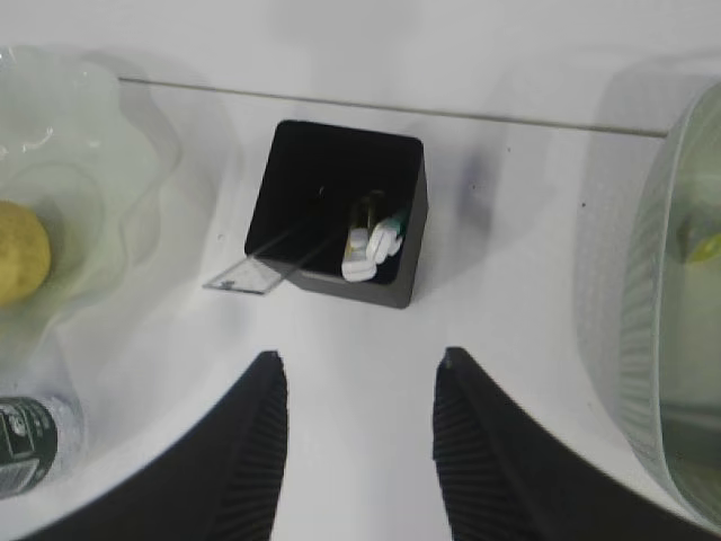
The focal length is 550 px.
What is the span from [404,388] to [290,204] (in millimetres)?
131

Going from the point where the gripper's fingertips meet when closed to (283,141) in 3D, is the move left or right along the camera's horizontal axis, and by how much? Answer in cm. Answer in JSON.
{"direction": "left", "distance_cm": 3.8}

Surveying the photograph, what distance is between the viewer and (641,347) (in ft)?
0.818

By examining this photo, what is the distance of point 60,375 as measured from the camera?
1.219 feet

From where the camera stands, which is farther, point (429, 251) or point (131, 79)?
point (131, 79)

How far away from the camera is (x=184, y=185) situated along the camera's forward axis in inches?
15.40

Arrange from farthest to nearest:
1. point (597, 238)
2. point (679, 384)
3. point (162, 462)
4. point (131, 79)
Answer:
point (131, 79)
point (597, 238)
point (679, 384)
point (162, 462)

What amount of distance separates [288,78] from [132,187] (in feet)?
0.440

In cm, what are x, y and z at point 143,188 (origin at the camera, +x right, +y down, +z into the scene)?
(-14.6, -4.0, 37.1)

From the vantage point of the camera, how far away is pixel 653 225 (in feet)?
0.850

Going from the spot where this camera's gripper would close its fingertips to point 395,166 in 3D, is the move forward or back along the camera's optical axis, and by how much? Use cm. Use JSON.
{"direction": "forward", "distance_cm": 17.3}

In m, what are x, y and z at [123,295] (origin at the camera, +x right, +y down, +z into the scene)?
(-0.163, 0.032, 0.378)

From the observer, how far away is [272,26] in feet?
1.345

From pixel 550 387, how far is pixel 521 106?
0.179 meters

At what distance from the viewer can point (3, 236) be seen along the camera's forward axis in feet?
1.120

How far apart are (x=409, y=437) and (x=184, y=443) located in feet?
0.873

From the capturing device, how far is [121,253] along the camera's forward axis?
38.2 centimetres

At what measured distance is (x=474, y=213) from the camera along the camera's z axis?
353mm

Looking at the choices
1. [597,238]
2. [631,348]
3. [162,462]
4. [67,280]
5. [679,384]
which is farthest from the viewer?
[67,280]

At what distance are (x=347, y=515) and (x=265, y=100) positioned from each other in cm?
27.8

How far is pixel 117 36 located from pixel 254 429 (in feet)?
1.413

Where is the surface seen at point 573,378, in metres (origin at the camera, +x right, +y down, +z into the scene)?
(0.122, 0.075, 0.321)

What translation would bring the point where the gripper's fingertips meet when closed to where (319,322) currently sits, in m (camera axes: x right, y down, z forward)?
(-0.026, 0.022, 0.231)

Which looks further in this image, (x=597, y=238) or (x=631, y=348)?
(x=597, y=238)

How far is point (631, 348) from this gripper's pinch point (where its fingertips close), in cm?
19.8

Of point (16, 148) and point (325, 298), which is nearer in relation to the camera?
point (325, 298)

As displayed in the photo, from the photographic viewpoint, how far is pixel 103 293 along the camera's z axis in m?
0.378
